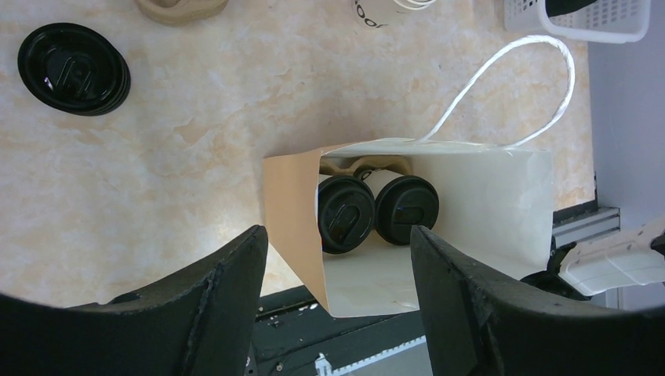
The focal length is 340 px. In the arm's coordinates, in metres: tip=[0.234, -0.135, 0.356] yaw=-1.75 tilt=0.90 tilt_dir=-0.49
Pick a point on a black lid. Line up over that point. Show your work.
Black lid: pixel (72, 66)
Spot straight below the gripper: (248, 195)
Gap right in the picture ≈ -0.189 m
Gap up in the picture ≈ 0.143 m
Picture right, in the arm's axes = (cos(yaw), sin(yaw)) = (cos(-1.75), sin(-1.75)) = (-0.178, -0.984)
Picture up, in the arm's axes = (-sin(yaw), cos(yaw)) = (0.984, -0.178)
Move = gap right × picture right + gap up × picture up = -0.189 × (-0.178, -0.984) + 0.143 × (0.984, -0.178) = (0.174, 0.161) m
Goal = tip + move = (0.234, -0.135) + (0.174, 0.161) = (0.408, 0.026) m
Length of the move = √(0.174² + 0.161²) = 0.237 m
Lined up before moving (within 0.02 m)? 0.237 ≥ 0.02, so no
